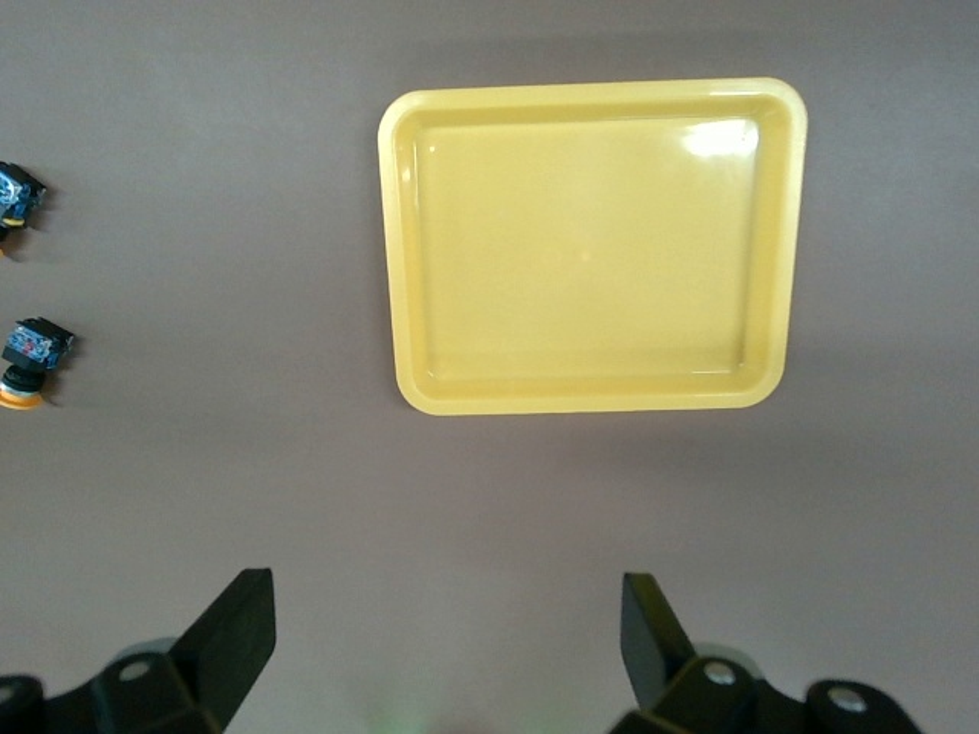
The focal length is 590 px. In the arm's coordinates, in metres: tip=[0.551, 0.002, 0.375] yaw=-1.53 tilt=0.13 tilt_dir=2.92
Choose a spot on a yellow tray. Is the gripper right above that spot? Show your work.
Yellow tray: pixel (589, 236)
Where the gripper would land: (490, 336)
Error right in the picture ≈ 0.087 m
Error up in the picture ≈ 0.087 m
Picture right, in the arm's axes = (cos(yaw), sin(yaw)) = (cos(-1.53), sin(-1.53)) = (0.041, -0.999)
Picture up, in the arm's axes = (-sin(yaw), cos(yaw)) = (0.999, 0.041)
Move = error right * picture right + error up * picture up = 0.087 * (0.041, -0.999) + 0.087 * (0.999, 0.041) = (0.090, -0.083) m
Target = tip + move = (0.551, 0.002) + (0.090, -0.083) = (0.641, -0.081) m
Distance to move = sqrt(0.090^2 + (-0.083)^2) = 0.122 m
Lined up (within 0.02 m)? 0.122 >= 0.02, so no
